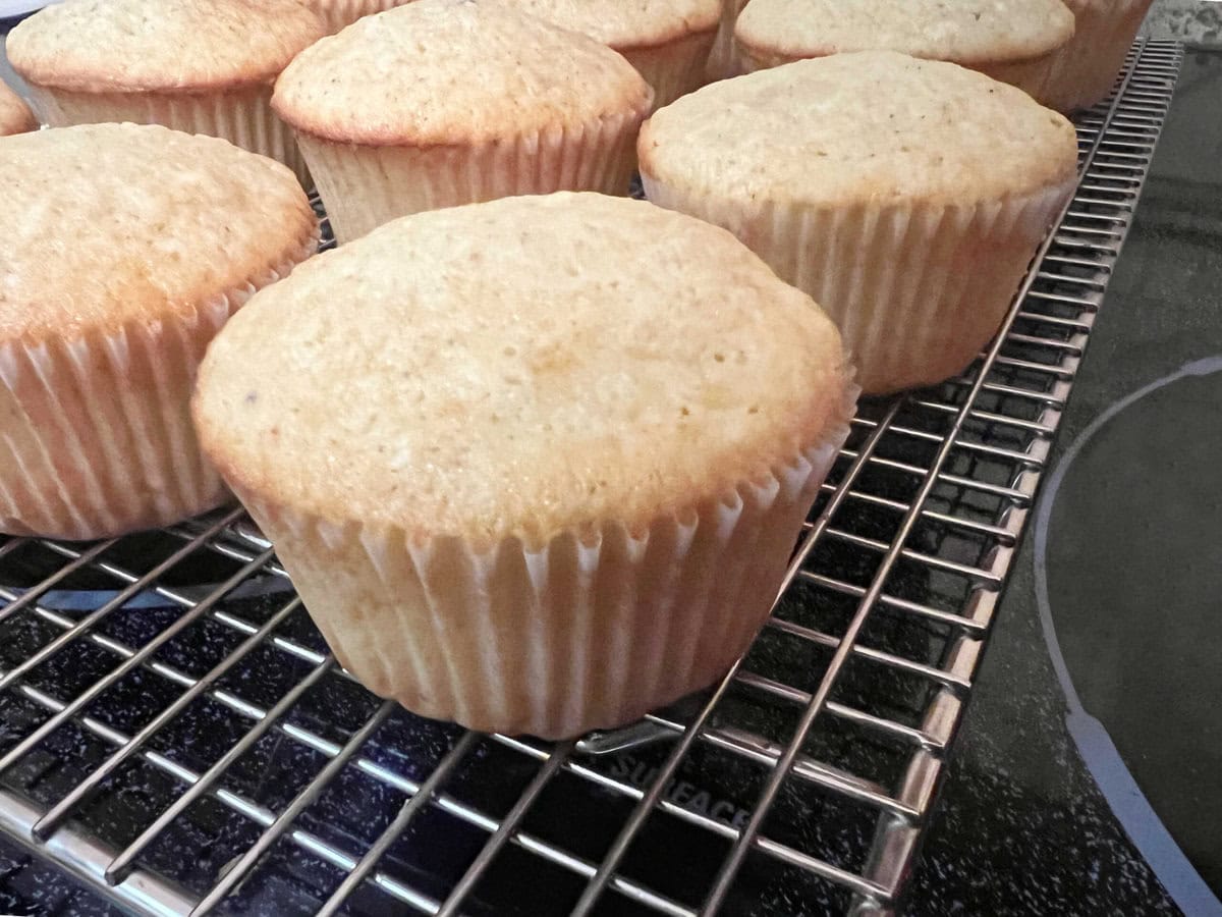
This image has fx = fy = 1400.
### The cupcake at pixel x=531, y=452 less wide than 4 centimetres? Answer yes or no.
No

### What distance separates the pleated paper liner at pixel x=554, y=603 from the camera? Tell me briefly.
The pleated paper liner at pixel x=554, y=603 sits about 15.5 centimetres away.

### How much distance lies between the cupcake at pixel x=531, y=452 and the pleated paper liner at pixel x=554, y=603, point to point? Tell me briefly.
Around 1.8 centimetres, point to point.

